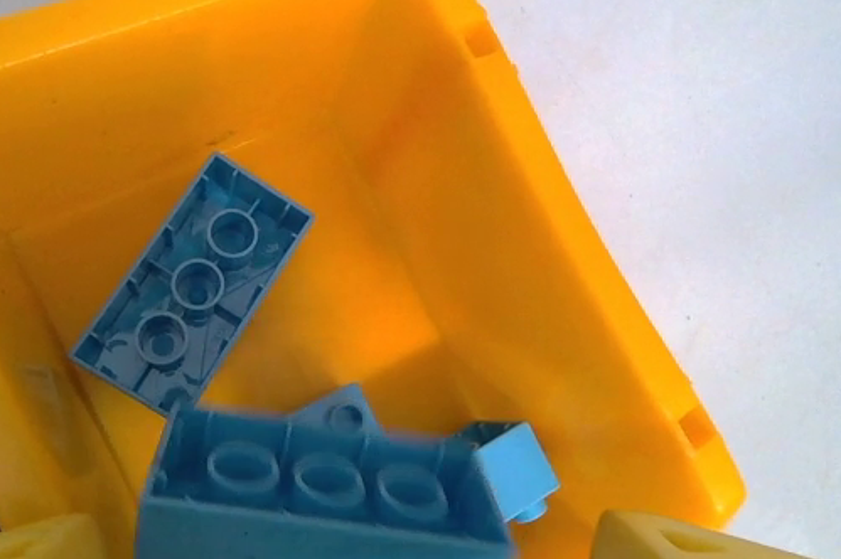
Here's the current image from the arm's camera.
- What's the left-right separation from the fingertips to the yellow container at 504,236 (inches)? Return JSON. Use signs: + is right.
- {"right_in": 1.4}
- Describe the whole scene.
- A yellow-orange plastic bin holding several blue toy building blocks sits on a pale surface. Two of the blocks show their hollow undersides with three round tubes each, and two others are partly hidden behind the nearest one. Yellow gripper fingertips are visible at the bottom edge of the picture.
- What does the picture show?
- It shows blue toy building blocks in a yellow-orange plastic bin, with yellow gripper fingertips at the bottom edge.
